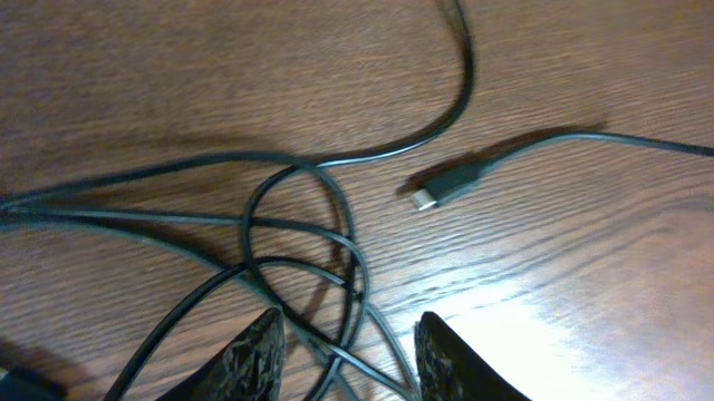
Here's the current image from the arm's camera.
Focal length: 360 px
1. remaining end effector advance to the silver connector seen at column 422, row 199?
6.2 cm.
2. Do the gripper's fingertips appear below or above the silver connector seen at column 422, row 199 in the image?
Below.
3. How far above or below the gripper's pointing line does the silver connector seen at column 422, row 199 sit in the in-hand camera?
Up: 0.8 cm.
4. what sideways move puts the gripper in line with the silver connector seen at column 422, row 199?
Right: 2.7 cm.
